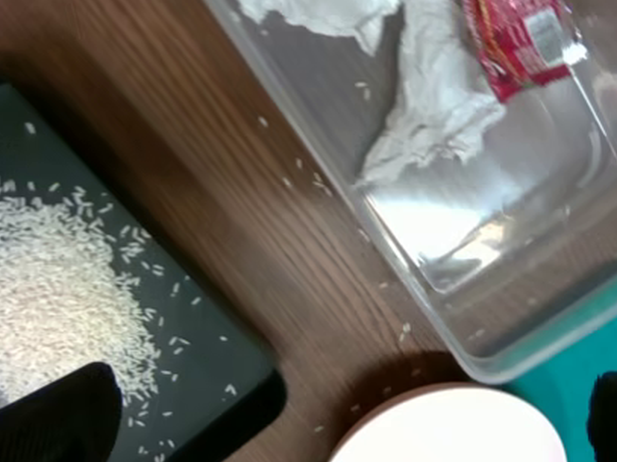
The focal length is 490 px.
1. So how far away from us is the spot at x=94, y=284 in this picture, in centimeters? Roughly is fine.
33 cm.
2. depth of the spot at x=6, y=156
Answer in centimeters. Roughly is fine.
31 cm.
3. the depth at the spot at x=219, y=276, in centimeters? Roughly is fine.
33 cm.
